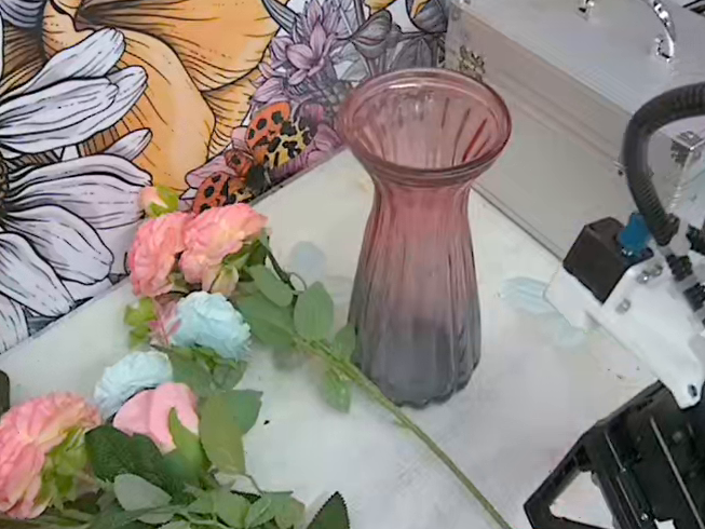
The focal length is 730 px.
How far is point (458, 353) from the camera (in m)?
0.518
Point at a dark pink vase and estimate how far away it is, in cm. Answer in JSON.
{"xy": [419, 281], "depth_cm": 46.5}
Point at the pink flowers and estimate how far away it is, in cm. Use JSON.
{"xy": [38, 439], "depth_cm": 42.2}
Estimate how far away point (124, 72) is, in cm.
55.5
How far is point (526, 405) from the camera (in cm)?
55.4
